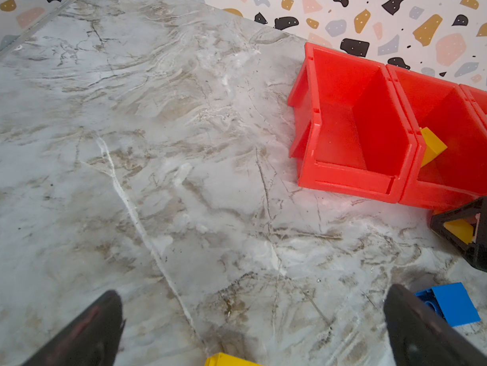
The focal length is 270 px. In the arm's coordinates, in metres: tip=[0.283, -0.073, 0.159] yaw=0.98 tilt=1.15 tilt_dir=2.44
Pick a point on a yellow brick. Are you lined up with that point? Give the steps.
Yellow brick: pixel (458, 228)
Going straight down, the gripper lands at: (202, 350)
Gap right in the image ≈ 0.286 m
Gap up in the image ≈ 0.111 m
Image right, in the arm's axes = (cos(yaw), sin(yaw)) = (cos(0.98), sin(0.98)) = (0.557, 0.830)
Image up, in the arm's axes = (-sin(yaw), cos(yaw)) = (-0.830, 0.557)
Move = gap right × image right + gap up × image up = 0.286 × (0.557, 0.830) + 0.111 × (-0.830, 0.557) = (0.067, 0.299) m
Goal = tip + move = (0.283, -0.073) + (0.067, 0.299) = (0.350, 0.226) m
Distance to move = √(0.067² + 0.299²) = 0.306 m
Lined up (within 0.02 m)? 0.306 ≥ 0.02, so no
